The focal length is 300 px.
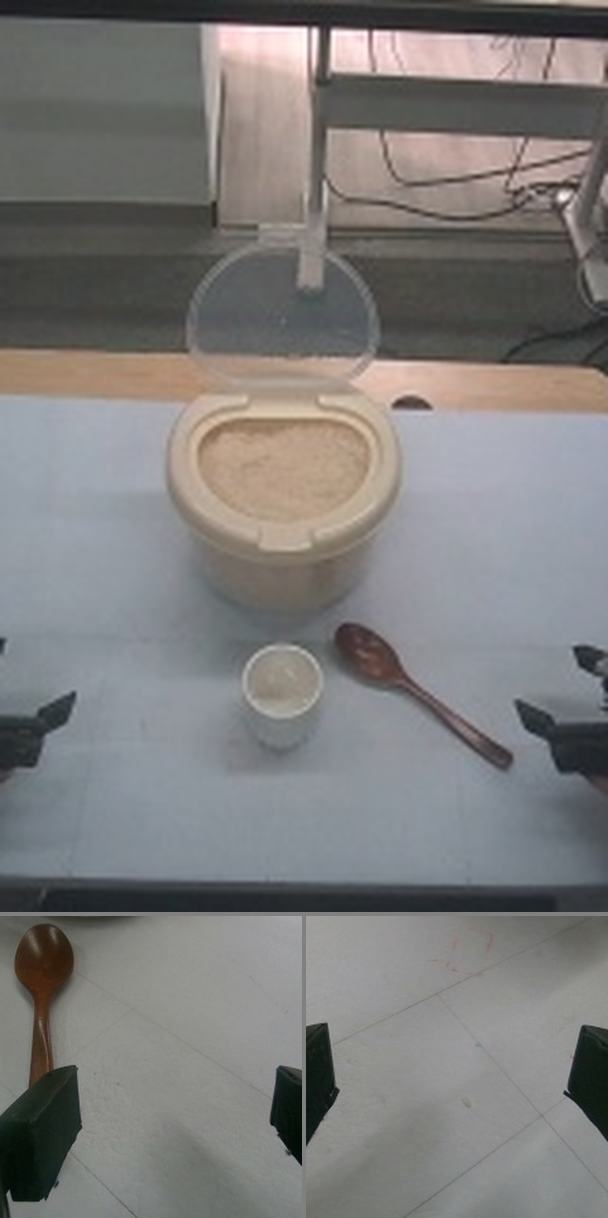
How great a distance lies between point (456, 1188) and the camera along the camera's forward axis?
126 millimetres

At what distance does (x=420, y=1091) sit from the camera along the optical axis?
0.146 meters

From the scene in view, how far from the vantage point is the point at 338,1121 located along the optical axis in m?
0.133

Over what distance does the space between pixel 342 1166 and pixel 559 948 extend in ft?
0.628

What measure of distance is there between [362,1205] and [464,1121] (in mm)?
57

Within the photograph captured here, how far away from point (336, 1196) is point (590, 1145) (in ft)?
0.379

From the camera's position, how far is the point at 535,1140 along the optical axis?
0.142 meters

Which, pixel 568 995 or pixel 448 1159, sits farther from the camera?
pixel 568 995

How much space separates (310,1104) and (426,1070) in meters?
0.076

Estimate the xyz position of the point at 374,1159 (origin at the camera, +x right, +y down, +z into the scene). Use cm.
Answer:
(-3.6, 4.1, 12.7)

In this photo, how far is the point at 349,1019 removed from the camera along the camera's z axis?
0.161m

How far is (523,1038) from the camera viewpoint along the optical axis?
0.170 m

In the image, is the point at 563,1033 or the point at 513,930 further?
the point at 513,930

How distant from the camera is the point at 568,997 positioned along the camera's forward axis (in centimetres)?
18.9

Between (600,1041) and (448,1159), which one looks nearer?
(600,1041)

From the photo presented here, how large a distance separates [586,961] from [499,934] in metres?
0.061

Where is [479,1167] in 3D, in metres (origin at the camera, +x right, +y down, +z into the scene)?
(0.010, 0.044, 0.132)

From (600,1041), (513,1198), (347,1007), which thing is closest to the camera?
(600,1041)

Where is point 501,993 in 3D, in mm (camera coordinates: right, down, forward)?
(27, -45, 184)

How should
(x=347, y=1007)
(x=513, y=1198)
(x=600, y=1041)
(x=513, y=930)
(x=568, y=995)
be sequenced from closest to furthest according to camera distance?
(x=600, y=1041) → (x=513, y=1198) → (x=347, y=1007) → (x=568, y=995) → (x=513, y=930)

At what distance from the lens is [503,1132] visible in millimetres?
141

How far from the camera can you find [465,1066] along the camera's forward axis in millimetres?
156

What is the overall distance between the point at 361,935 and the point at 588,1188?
0.196m
